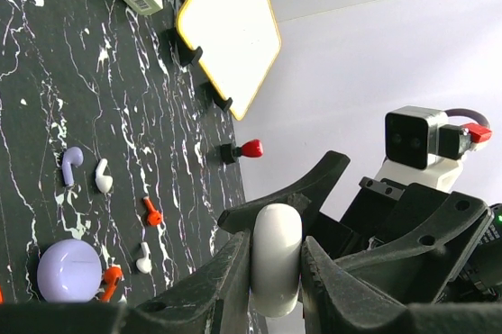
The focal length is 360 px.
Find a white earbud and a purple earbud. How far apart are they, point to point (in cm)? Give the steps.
White earbud: at (104, 182), depth ≈ 31.4 cm
Purple earbud: at (74, 155), depth ≈ 28.0 cm
Difference across the image ≈ 2.1 cm
Depth difference = 31.4 - 28.0 = 3.4 cm
Distance = sqrt(difference across the image^2 + depth difference^2) = sqrt(2.1^2 + 3.4^2) = 4.0 cm
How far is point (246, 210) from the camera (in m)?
0.246
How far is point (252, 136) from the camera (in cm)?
84.7
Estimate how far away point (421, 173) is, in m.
0.267
